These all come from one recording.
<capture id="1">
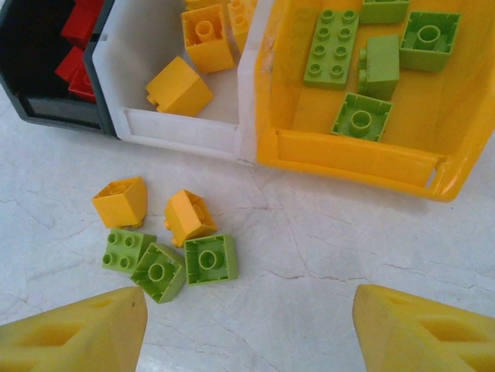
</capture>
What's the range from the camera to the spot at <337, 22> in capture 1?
23.6 centimeters
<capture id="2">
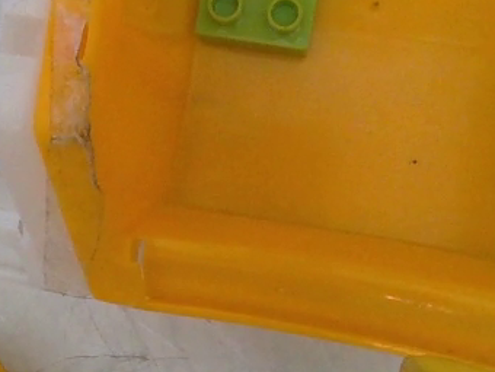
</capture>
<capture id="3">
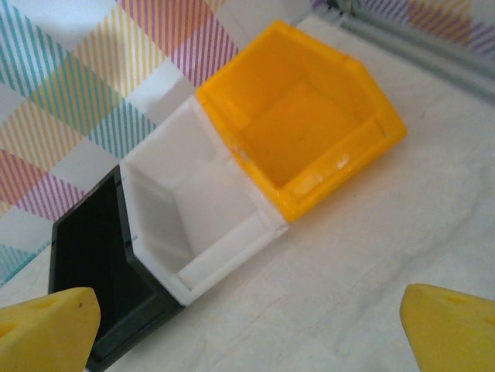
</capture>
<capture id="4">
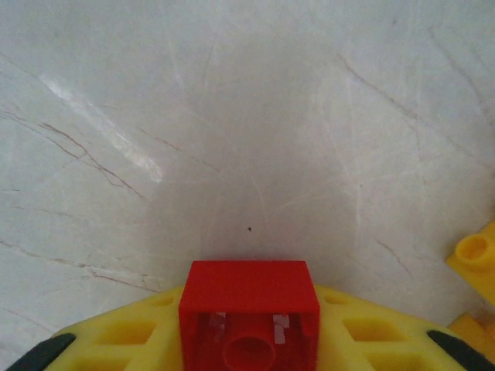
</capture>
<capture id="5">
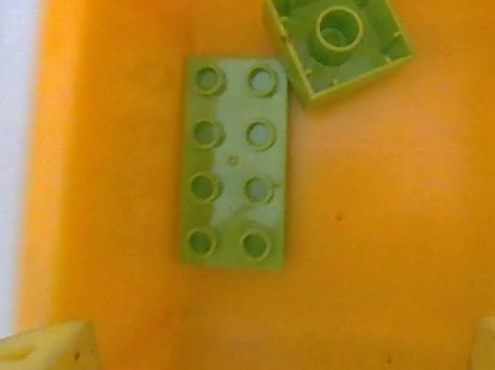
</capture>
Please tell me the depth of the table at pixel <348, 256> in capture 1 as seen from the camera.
20.7 centimeters
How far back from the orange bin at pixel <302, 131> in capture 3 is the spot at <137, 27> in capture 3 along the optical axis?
6.1 centimeters
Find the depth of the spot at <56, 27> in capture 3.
36.6 centimeters
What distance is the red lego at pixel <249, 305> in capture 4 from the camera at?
6.9 centimeters
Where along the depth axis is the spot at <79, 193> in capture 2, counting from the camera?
10.6 centimeters
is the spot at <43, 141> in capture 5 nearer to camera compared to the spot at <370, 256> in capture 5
yes
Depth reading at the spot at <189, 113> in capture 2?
16.6 centimeters
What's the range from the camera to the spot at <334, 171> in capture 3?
24.6 centimeters
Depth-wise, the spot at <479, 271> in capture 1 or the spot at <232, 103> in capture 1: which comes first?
the spot at <479, 271> in capture 1
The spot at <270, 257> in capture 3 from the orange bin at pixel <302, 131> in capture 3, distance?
14.2 centimeters
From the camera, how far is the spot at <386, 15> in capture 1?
22.3 centimeters
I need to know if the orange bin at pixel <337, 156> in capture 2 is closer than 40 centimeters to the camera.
yes
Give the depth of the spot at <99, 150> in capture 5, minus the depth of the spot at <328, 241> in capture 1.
-8.5 centimeters
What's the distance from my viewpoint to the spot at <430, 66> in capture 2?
16.3 centimeters
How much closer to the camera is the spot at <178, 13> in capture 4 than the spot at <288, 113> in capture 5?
10.8 centimeters
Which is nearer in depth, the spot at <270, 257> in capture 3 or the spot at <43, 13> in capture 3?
the spot at <270, 257> in capture 3
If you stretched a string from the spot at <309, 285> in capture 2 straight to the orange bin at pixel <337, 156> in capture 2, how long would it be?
5.1 centimeters
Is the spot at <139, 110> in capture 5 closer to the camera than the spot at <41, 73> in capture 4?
no
